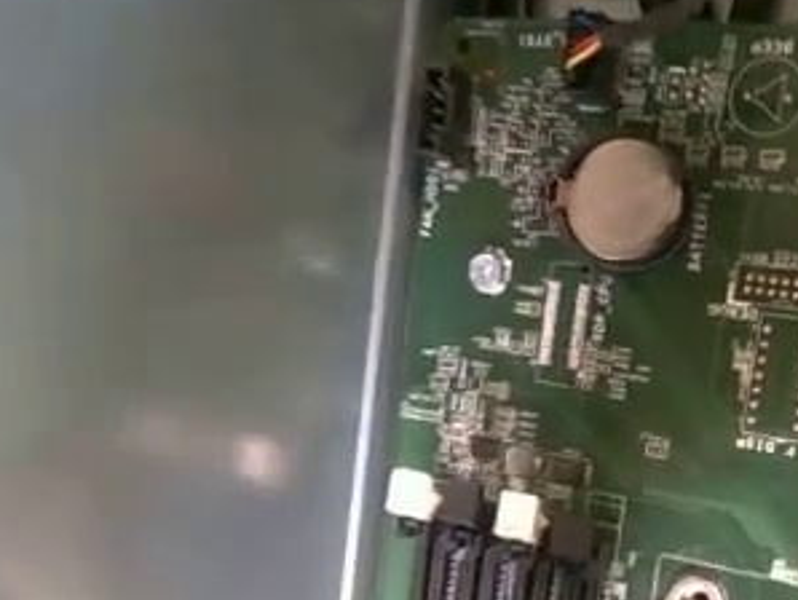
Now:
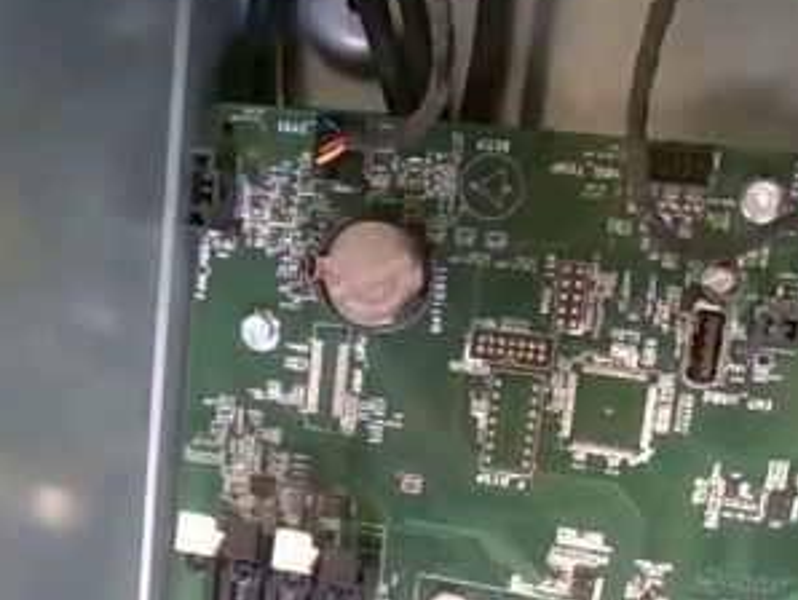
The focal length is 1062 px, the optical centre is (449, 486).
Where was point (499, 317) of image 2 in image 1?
[772, 251]
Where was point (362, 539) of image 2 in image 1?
[597, 511]
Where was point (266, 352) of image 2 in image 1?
[495, 295]
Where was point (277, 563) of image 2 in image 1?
[499, 530]
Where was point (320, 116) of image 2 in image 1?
[570, 16]
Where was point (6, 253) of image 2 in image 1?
[220, 154]
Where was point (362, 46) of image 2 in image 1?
out of view
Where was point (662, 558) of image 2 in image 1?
out of view
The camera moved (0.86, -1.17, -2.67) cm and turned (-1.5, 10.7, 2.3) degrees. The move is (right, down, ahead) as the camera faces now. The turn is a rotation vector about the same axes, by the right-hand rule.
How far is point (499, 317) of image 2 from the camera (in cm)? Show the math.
In image 1: (772, 251)
Lens distortion: small
Without the rotation = (772, 251) rotated by (1.5, -10.7, -2.3) degrees = (556, 222)
Disparity in y = 222 − 317 = -95 px
Pixels from centre = 222 − 486 = -264 px
Depth = (focal length × move down − pixels from centre × move ahead) / disparity = (1062 × (-1.17) − (-264) × (-2.67)) / (-95) = (-1242.54 − 704.88) / (-95) = -1947.42 / (-95) = 20.5 cm
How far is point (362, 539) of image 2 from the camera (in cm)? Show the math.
In image 1: (597, 511)
Lens distortion: small
Without the rotation = (597, 511) rotated by (1.5, -10.7, -2.3) degrees = (398, 481)
Disparity in y = 481 − 539 = -58 px
Pixels from centre = 481 − 486 = -5 px
Depth = (focal length × move down − pixels from centre × move ahead) / disparity = (1062 × (-1.17) − (-5) × (-2.67)) / (-58) = (-1242.54 − 13.35) / (-58) = -1255.89 / (-58) = 21.7 cm
